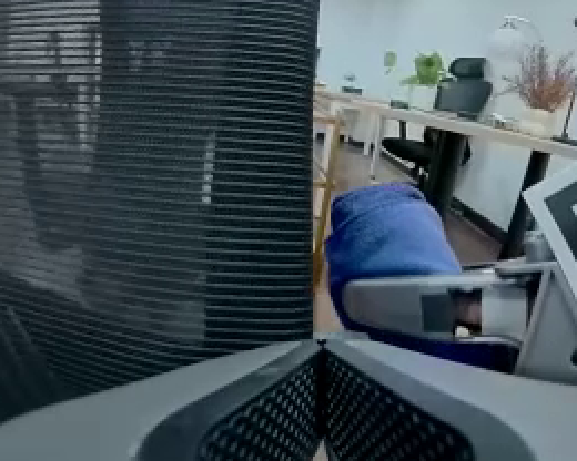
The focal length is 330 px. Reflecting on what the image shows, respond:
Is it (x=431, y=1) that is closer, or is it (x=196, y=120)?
(x=196, y=120)

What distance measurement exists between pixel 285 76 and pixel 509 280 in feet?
0.456

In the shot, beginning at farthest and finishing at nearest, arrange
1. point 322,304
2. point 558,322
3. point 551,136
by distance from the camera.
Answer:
point 322,304 → point 551,136 → point 558,322

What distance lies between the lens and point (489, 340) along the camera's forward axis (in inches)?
5.52

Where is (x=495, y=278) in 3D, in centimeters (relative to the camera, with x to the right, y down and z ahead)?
(9.4, 2.4, 13.9)

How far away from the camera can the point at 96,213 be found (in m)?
0.142

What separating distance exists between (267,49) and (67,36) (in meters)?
0.103

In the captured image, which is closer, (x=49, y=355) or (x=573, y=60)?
(x=49, y=355)

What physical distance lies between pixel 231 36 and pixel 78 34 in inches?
3.13

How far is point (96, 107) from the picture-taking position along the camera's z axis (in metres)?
0.139

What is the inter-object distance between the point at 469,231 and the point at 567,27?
1412mm

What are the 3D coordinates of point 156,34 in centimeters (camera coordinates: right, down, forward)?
(-6.5, -9.2, 13.9)

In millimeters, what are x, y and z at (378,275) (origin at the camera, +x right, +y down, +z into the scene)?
(52, 27, 191)

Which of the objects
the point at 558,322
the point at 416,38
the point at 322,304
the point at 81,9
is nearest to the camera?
the point at 558,322

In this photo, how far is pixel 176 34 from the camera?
13.9 centimetres

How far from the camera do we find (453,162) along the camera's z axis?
3.189 feet

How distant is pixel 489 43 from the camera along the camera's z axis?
950 mm

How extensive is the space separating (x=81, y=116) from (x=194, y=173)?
0.207ft

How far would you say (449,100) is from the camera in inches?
87.54

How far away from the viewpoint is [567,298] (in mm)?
109

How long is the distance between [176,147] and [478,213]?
2466 millimetres

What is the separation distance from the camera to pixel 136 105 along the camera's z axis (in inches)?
5.52
